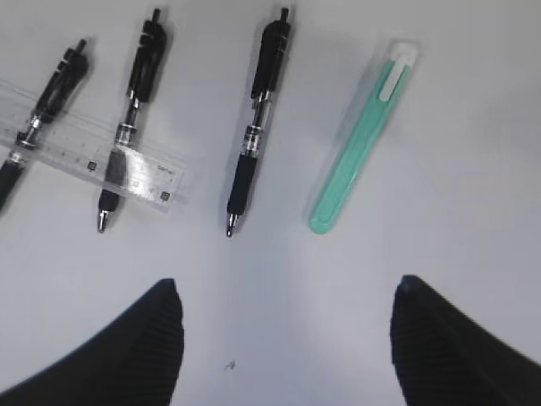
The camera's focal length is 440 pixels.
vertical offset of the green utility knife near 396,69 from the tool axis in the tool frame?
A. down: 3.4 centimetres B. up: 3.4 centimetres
B
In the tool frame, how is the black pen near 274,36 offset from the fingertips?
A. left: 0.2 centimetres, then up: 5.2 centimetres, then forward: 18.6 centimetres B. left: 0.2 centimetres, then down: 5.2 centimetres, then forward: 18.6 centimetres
A
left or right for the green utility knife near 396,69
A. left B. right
B
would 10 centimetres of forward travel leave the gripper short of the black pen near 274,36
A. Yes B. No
A
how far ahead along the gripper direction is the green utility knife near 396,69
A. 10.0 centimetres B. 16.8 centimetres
B
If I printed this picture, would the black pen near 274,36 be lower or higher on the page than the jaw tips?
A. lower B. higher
B
